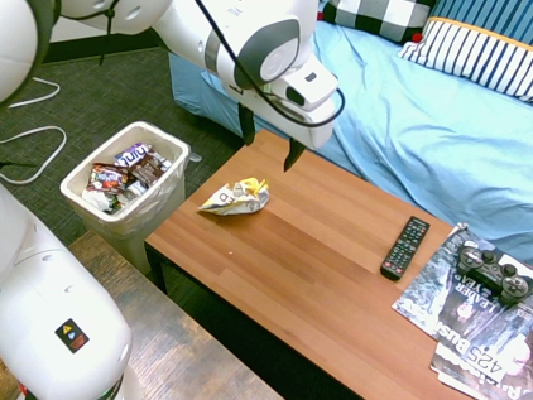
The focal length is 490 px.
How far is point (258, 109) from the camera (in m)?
0.770
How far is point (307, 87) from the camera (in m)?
0.661
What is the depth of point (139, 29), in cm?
40.8
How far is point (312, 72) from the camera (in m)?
0.676
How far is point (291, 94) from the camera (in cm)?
67.0
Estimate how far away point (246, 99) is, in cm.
77.8
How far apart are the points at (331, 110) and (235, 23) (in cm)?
21.2
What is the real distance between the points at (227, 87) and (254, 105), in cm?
6.0
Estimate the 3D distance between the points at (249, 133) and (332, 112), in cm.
18.2
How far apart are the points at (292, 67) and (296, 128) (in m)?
0.102
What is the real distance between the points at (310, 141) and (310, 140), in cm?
0.2
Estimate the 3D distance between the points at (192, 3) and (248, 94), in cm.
21.3
